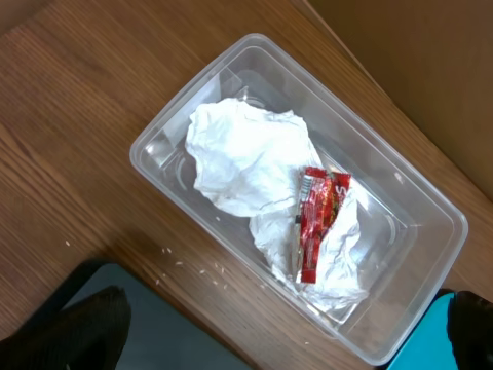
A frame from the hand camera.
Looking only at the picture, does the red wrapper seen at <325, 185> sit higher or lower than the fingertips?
Higher.
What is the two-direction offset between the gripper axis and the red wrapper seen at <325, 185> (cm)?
4.1 centimeters right, 10.4 centimeters down.
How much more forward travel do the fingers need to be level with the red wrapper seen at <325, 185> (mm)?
290 millimeters.
